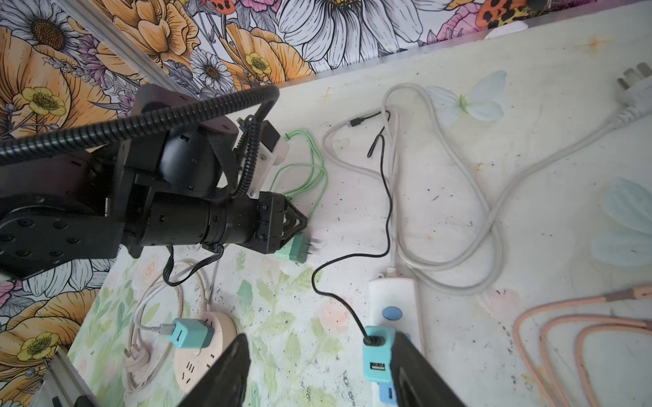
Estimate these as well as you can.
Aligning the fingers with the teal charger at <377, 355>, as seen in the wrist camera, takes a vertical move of 100 mm down.
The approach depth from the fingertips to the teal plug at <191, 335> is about 147 mm.
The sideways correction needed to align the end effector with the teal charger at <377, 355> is 51 mm to the right.
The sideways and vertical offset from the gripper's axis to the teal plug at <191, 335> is 170 mm to the left and 187 mm down.
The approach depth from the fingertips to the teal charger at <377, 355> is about 62 mm.
